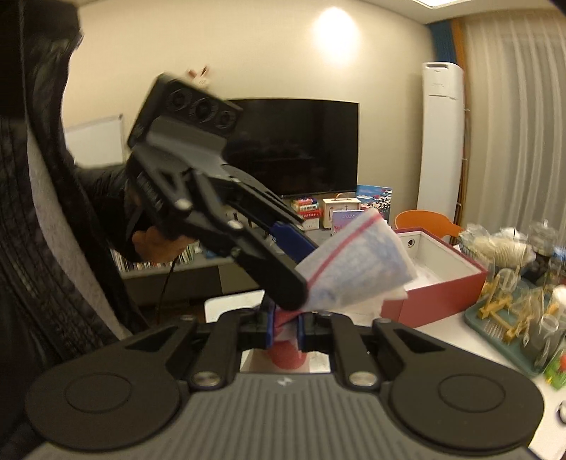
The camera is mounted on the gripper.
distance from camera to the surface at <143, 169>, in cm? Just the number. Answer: 13.8
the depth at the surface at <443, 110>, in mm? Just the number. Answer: 1710
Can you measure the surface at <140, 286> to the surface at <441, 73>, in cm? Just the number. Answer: 275.9
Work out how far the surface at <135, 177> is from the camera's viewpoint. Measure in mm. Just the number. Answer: 141
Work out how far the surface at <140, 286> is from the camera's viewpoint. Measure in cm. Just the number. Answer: 141.0
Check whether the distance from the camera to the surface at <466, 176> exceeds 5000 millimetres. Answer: nope
